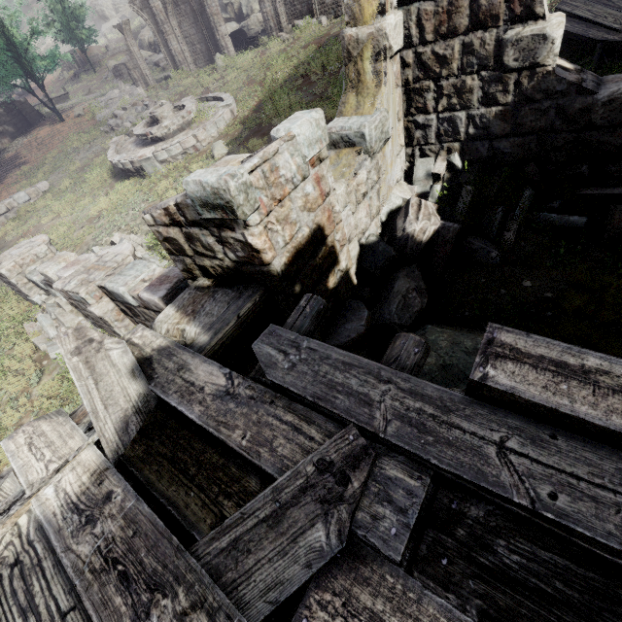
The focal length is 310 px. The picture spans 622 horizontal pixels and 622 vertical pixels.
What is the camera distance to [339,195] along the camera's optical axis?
3.60 metres

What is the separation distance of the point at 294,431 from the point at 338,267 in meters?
2.29

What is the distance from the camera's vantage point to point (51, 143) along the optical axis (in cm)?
2269

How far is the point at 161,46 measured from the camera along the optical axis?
73.0 ft

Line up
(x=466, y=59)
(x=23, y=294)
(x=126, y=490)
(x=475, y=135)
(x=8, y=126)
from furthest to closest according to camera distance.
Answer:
(x=8, y=126) > (x=23, y=294) > (x=475, y=135) > (x=466, y=59) > (x=126, y=490)

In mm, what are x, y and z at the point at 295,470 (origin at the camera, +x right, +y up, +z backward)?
(-70, -743, -1446)

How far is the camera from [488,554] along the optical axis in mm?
1124

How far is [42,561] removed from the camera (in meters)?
1.51

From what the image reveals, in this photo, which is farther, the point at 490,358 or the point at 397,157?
the point at 397,157

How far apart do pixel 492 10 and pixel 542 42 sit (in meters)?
0.78

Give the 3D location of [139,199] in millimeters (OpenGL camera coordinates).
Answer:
(-6524, 4232, -11828)

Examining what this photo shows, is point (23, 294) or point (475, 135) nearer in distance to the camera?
point (475, 135)

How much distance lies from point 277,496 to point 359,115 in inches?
198

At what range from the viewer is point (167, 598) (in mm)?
1197

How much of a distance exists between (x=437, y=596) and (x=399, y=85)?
623 centimetres

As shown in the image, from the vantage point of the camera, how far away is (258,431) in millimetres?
1677

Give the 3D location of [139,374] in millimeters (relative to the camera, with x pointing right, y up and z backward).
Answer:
(-1193, -443, -2162)

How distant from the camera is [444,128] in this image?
529cm

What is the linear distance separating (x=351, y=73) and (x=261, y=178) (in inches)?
150

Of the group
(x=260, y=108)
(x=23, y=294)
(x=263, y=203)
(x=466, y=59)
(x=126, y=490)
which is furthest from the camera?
(x=260, y=108)

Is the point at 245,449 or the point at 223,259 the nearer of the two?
the point at 245,449

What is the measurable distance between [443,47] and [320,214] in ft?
12.4

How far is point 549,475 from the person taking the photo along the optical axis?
1.21 m
